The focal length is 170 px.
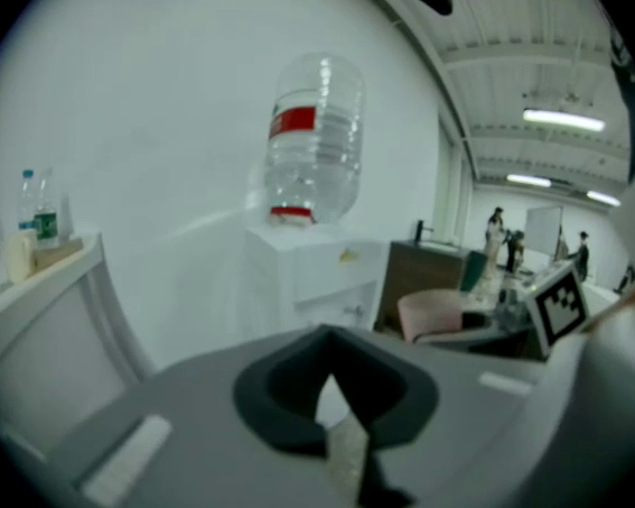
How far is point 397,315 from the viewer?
1.105m

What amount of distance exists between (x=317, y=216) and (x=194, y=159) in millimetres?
387

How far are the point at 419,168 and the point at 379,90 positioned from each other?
2.294ft

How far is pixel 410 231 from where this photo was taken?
1240 mm

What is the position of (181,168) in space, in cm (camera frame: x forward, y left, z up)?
(36.1, 37.2, 22.4)

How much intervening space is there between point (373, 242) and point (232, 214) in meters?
0.411

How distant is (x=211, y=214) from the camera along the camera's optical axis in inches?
17.38

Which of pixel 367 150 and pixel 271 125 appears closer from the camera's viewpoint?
pixel 271 125

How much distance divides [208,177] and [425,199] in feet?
5.181

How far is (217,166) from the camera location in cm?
41.6

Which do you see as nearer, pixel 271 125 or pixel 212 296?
pixel 271 125

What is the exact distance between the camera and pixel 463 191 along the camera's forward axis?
285.2 cm

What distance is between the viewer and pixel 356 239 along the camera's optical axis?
0.333m

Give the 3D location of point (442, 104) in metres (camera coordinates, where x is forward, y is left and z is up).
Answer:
(1.322, -1.541, 1.844)

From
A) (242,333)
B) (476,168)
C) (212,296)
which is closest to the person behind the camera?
(212,296)

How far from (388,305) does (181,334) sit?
47.01 inches

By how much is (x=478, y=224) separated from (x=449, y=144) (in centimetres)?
262.9

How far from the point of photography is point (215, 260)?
0.476 metres

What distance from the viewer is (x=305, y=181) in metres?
0.307

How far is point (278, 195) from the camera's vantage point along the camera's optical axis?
13.40 inches

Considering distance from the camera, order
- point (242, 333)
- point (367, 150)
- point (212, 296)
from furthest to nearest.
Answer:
1. point (367, 150)
2. point (242, 333)
3. point (212, 296)

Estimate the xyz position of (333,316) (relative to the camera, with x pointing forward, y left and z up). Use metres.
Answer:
(0.395, -0.037, -0.152)
